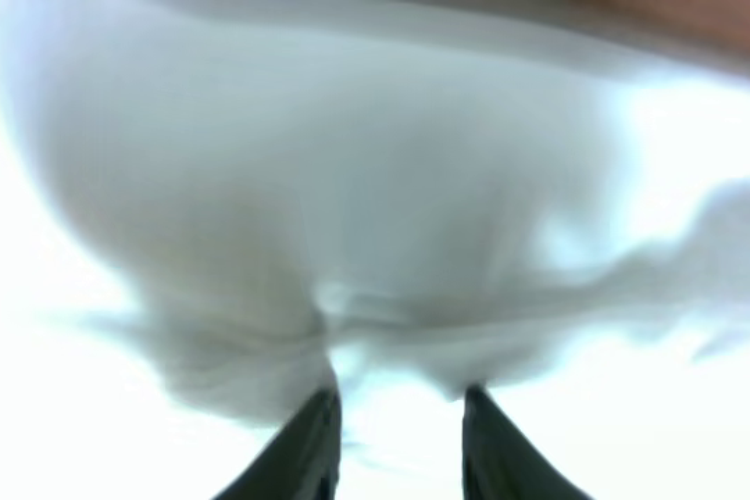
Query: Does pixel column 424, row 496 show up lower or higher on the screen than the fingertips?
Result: In the 2D image, pixel column 424, row 496 appears lower than the fingertips.
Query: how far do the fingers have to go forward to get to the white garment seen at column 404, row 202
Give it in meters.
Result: 0.019 meters or so.
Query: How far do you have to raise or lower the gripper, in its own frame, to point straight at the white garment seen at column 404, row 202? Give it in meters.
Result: Shift 0.040 meters up.
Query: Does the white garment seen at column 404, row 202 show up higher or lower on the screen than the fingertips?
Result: The white garment seen at column 404, row 202 is higher in the image.
